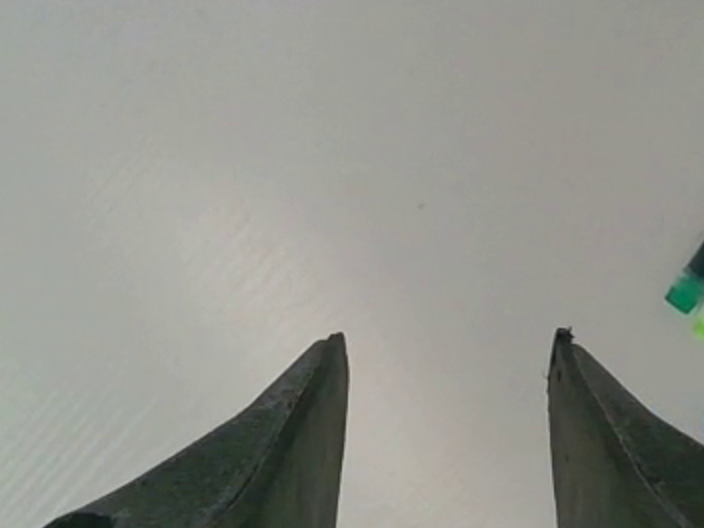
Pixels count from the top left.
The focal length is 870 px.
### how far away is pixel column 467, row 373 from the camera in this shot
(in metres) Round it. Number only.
0.30

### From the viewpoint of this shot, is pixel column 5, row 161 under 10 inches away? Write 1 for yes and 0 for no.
0

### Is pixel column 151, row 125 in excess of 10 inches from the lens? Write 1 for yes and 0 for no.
1

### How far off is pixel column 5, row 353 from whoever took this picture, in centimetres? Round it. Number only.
40

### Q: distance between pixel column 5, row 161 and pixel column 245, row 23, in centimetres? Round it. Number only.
13

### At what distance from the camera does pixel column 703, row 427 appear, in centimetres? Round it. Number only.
26

